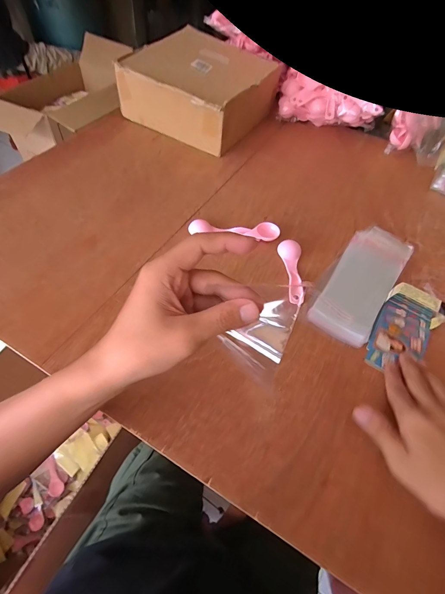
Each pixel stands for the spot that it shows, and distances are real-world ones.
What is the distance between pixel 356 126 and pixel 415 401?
651mm

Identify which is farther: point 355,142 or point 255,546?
point 355,142

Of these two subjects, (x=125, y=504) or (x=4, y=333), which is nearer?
(x=4, y=333)

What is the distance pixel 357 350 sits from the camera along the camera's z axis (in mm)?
363

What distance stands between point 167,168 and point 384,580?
63.1cm

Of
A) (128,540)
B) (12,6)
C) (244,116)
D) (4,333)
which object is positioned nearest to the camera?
(4,333)

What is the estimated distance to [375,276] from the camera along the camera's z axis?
1.394ft

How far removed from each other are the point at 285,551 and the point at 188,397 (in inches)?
12.35

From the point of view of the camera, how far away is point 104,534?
1.401ft

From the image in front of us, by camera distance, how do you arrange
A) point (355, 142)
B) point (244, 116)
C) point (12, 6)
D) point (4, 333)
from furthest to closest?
1. point (12, 6)
2. point (355, 142)
3. point (244, 116)
4. point (4, 333)

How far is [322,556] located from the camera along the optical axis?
0.247 metres

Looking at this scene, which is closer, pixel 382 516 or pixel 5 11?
pixel 382 516

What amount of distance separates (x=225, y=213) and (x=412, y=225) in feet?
1.073

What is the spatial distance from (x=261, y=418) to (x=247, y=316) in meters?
0.154

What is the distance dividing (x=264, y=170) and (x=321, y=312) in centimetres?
34.1

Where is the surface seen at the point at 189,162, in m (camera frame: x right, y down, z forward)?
(-0.067, -0.268, 0.579)

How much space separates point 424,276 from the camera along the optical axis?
44.5cm

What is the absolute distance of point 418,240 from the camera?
1.600 feet

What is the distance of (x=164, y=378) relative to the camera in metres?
0.326

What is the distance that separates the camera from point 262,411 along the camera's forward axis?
1.022 ft

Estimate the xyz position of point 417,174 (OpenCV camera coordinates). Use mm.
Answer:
(406, -255, 606)

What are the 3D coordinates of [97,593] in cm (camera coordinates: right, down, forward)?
(-14.9, 35.2, 34.6)

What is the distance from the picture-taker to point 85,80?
2.146 meters
